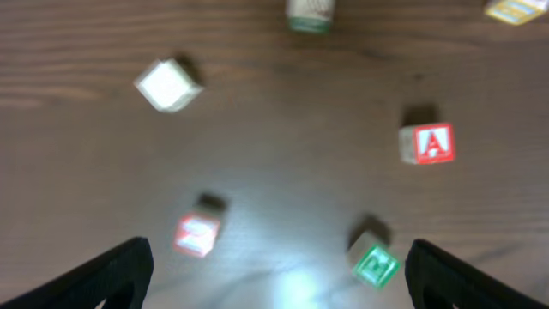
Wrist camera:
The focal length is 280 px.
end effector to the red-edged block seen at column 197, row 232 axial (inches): 4.3
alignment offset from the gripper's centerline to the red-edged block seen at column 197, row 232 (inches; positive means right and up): -2.6, -3.5
